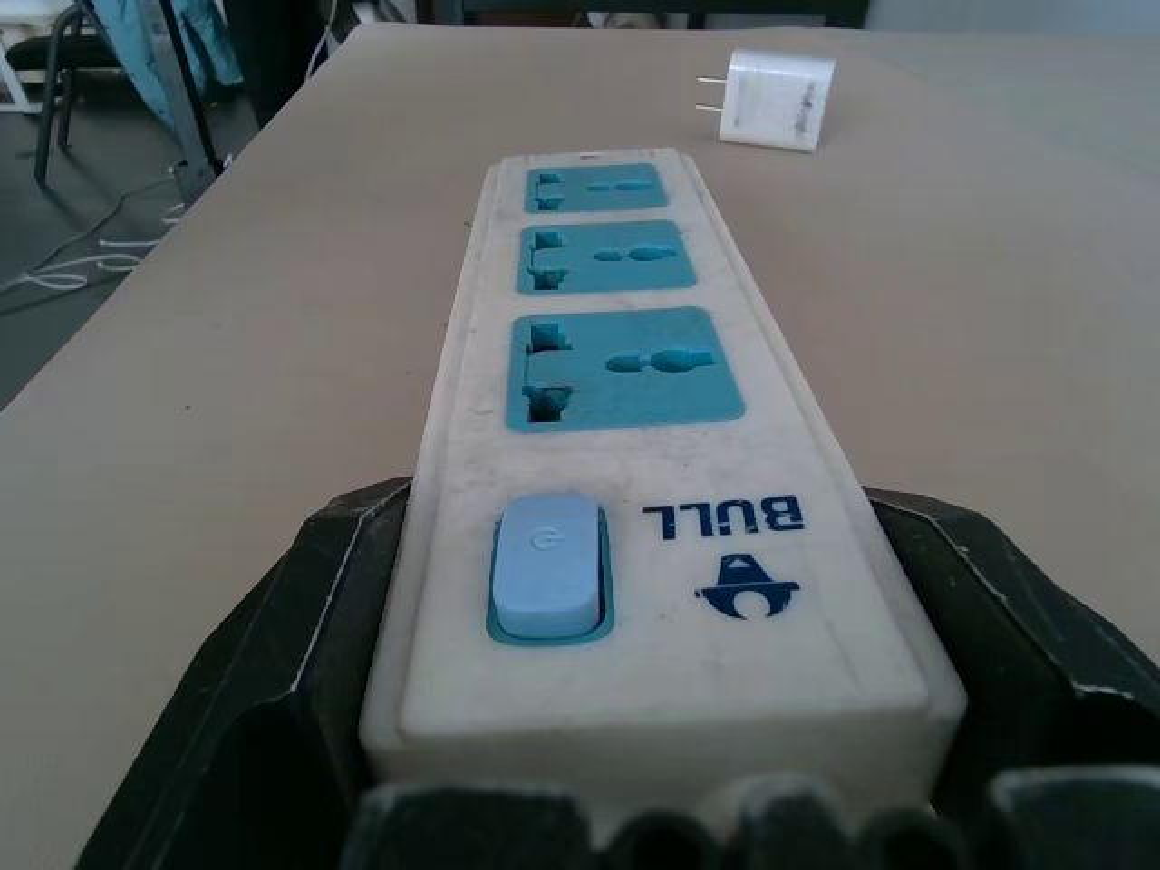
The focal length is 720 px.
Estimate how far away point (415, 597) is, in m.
0.07
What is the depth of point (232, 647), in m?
0.06
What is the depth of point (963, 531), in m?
0.07
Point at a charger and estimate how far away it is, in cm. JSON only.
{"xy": [774, 100], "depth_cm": 31.0}
